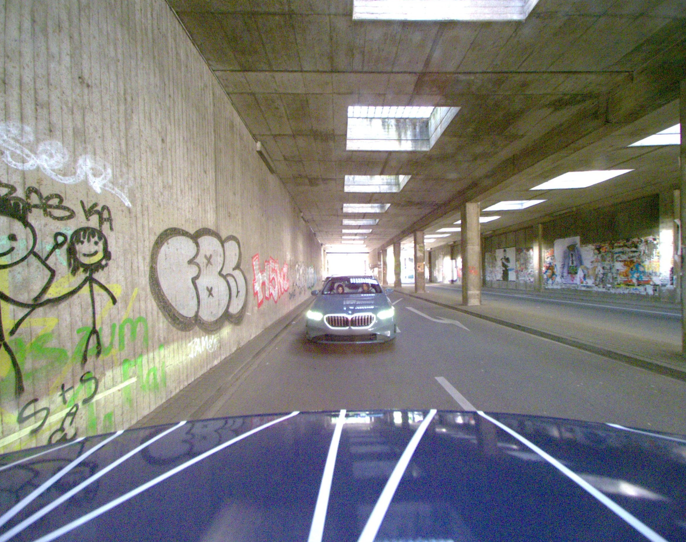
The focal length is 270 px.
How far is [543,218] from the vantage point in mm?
17314

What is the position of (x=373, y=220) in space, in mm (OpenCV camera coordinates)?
(1863, -3093, 16442)

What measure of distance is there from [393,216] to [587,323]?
9.84 meters

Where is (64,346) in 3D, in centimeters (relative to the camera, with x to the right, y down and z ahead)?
(-214, 58, 203)

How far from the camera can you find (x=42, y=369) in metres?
1.88

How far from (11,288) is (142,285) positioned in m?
1.16

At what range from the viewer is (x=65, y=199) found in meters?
2.10

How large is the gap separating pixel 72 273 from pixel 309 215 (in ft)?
44.1

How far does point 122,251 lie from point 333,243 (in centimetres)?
2708

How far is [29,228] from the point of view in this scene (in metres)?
1.84

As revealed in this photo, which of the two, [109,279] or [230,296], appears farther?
[230,296]

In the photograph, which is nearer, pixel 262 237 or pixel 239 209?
pixel 239 209

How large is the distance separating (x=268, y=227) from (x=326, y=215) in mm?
7545

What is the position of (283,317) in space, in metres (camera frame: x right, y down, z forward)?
(-2.18, 1.71, 9.73)

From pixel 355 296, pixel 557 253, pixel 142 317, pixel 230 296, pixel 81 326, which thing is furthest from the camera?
pixel 557 253

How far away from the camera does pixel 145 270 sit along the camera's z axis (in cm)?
289

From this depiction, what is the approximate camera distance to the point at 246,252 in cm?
610

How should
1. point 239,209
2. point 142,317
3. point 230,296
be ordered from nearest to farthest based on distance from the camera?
point 142,317 < point 230,296 < point 239,209

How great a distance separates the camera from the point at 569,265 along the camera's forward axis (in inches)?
615

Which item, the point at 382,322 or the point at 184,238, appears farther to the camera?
the point at 382,322

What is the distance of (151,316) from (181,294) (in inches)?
23.5

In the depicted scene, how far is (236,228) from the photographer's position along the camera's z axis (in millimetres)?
5495

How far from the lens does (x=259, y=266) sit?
272 inches
